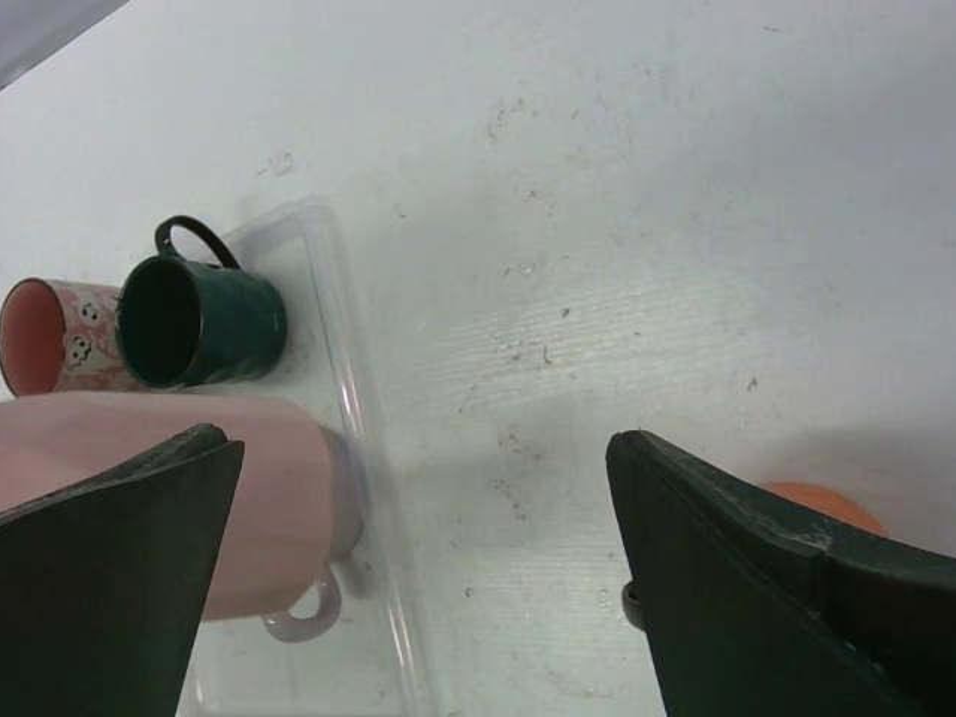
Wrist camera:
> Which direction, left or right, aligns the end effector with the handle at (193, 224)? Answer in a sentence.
To bring the tool in line with the handle at (193, 224), nudge it left.
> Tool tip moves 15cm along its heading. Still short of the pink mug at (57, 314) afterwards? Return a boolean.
true
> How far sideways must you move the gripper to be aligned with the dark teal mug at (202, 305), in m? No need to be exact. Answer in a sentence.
To line the gripper up with the dark teal mug at (202, 305), it needs to move 0.14m left.
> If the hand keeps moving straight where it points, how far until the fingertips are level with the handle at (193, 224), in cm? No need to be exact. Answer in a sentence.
The gripper's remaining advance to be level with the handle at (193, 224) is 29cm.
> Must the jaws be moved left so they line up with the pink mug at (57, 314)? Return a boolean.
true
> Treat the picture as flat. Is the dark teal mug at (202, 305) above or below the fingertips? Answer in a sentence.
In the picture, the dark teal mug at (202, 305) is above the fingertips.
